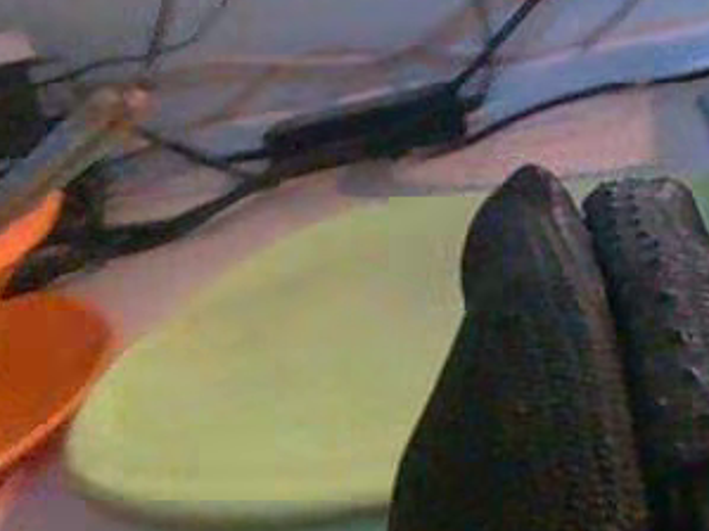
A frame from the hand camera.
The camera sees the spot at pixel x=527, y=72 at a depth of 621 millimetres.
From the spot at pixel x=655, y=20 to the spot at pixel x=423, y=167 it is 194 millimetres.
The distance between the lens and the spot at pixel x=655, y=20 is 596 millimetres.
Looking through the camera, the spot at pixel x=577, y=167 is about 460 millimetres away.
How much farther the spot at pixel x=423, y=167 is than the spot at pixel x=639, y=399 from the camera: 483 millimetres.
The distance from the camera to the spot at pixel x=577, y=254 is 79 millimetres.
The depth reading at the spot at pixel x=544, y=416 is 64 millimetres.
